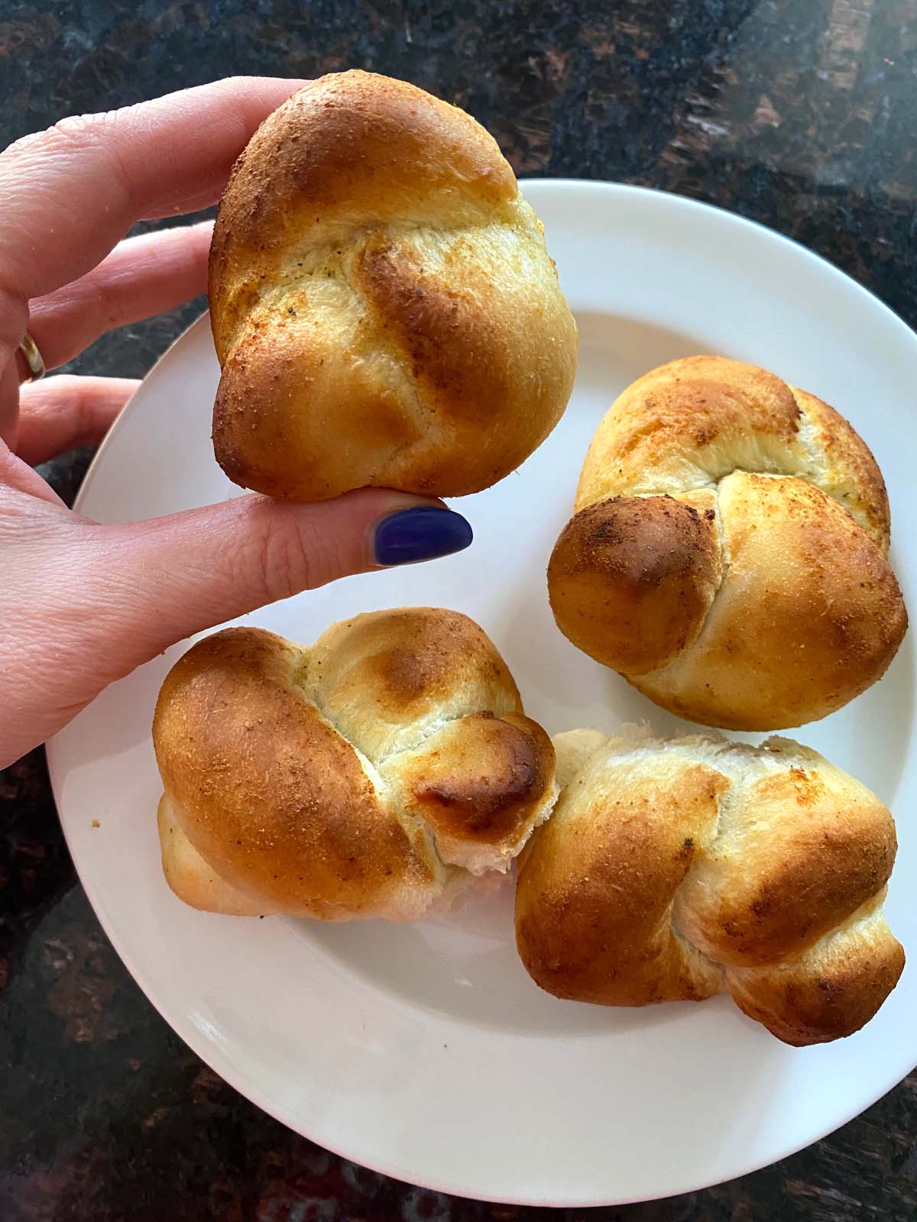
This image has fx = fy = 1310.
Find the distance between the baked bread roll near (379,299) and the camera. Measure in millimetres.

213

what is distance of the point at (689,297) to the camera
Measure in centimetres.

30.4

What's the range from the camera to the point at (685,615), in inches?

9.9

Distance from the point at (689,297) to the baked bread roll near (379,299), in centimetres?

11.5

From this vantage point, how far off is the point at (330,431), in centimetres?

21.6

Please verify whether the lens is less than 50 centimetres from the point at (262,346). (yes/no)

Yes

